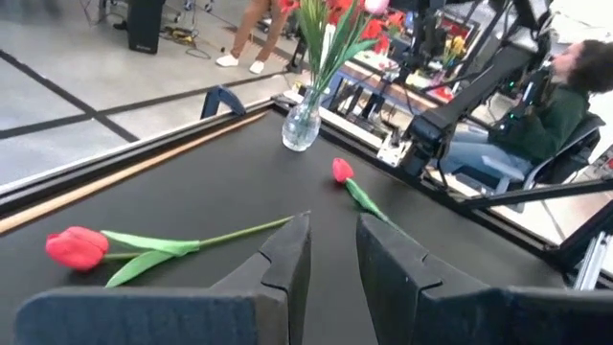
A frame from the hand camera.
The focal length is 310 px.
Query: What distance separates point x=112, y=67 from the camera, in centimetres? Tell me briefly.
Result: Point x=112, y=67 appears at a camera distance of 256.3 cm.
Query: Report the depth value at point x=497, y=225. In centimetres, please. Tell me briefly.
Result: Point x=497, y=225 appears at a camera distance of 66.2 cm.
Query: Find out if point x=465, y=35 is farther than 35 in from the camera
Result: Yes.
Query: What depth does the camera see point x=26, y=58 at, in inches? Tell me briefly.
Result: The camera sees point x=26, y=58 at a depth of 86.1 in.
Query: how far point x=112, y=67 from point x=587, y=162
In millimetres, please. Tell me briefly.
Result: Point x=587, y=162 lies at a distance from point x=112, y=67 of about 3447 mm.
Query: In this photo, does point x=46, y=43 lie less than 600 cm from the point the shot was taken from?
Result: Yes.
